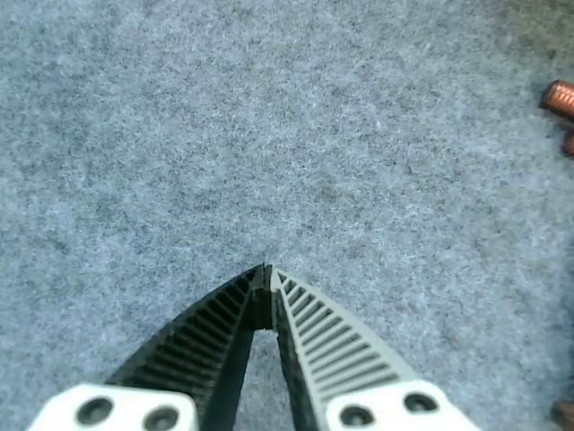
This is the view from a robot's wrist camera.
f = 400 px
Euclidean the spot at [22, 382]–the spot at [356, 241] (mm)	120
the spot at [356, 241] distance to camera (mm)	134
camera depth of the spot at [199, 30] (mm)	144
spatial distance the spot at [532, 143] to the spot at [199, 30] (mm)	120
3D dist the spot at [217, 94] to the spot at [366, 178] (mm)	59
depth at the spot at [532, 143] (mm)	135
